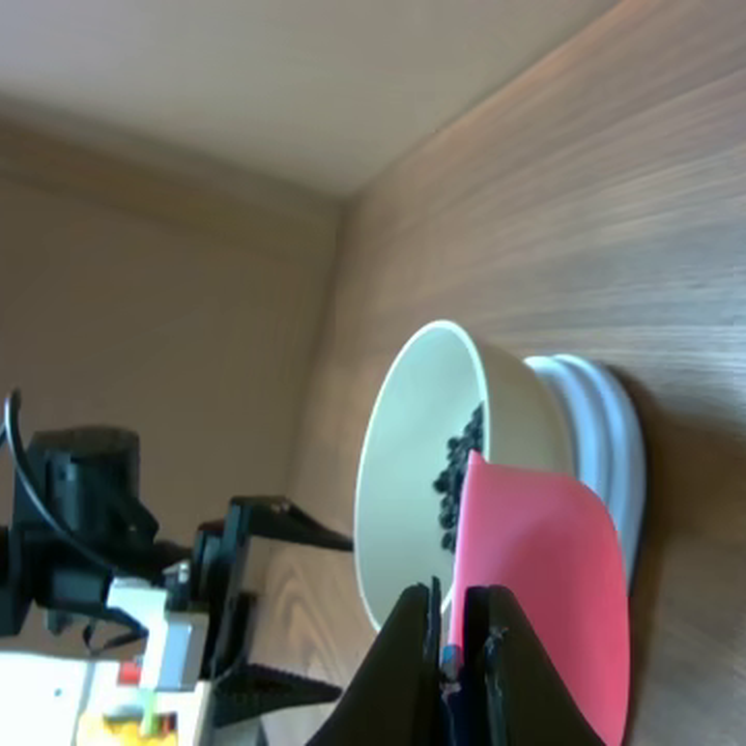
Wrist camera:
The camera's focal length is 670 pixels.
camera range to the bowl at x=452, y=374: 410 millimetres
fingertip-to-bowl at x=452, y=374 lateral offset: left: 7 millimetres
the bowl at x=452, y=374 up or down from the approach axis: down
